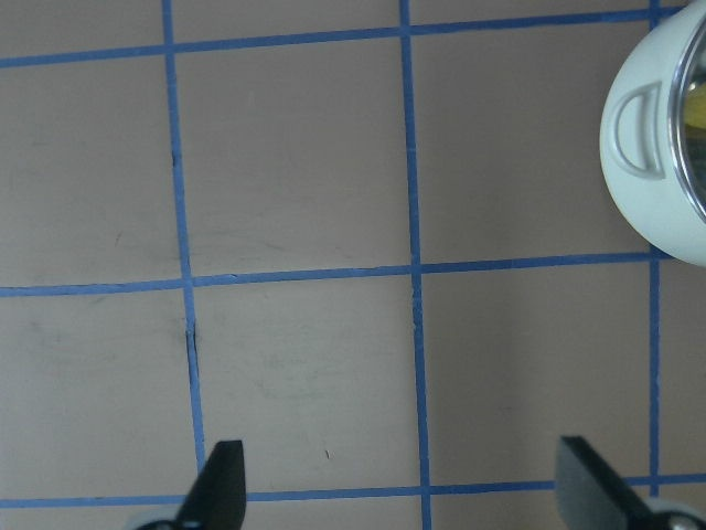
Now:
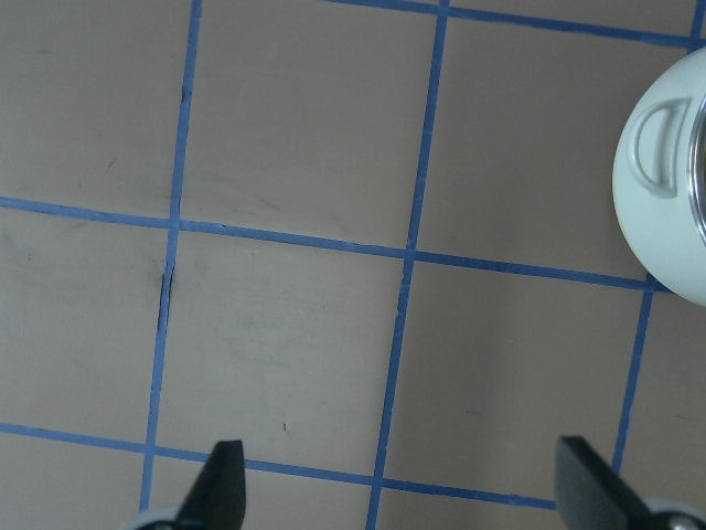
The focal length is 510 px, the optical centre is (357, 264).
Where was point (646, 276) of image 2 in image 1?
[650, 247]
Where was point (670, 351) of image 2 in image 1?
[686, 315]
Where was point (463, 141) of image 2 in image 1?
[447, 152]
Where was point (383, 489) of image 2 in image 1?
[432, 497]
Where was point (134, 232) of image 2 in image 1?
[151, 296]
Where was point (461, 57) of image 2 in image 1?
[430, 72]
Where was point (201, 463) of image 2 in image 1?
[255, 502]
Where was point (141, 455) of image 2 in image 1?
hidden
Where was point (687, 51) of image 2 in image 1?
[650, 24]
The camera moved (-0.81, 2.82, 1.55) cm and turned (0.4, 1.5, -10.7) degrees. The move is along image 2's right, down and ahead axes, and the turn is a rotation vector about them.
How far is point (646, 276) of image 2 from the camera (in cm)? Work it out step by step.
Same point in image 1: (650, 247)
Lens distortion: small
Corrected for the turn = (650, 247) rotated by (-0.4, -1.5, 10.7) degrees = (630, 303)
Parallax in y = 303 − 276 = 27 px
Pixels from centre = 303 − 264 = 39 px
Depth = (focal length × move down − pixels from centre × move ahead) ÷ parallax = (510 × 2.82 − 39 × 1.55) ÷ 27 = (1438.2 − 60.45) ÷ 27 = 1377.75 ÷ 27 = 51.0 cm
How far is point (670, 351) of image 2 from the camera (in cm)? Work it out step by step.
Same point in image 1: (686, 315)
Lens distortion: small
Corrected for the turn = (686, 315) rotated by (-0.4, -1.5, 10.7) degrees = (653, 376)
Parallax in y = 376 − 351 = 25 px
Pixels from centre = 376 − 264 = 112 px
Depth = (focal length × move down − pixels from centre × move ahead) ÷ parallax = (510 × 2.82 − 112 × 1.55) ÷ 25 = (1438.2 − 173.6) ÷ 25 = 1264.6 ÷ 25 = 50.6 cm
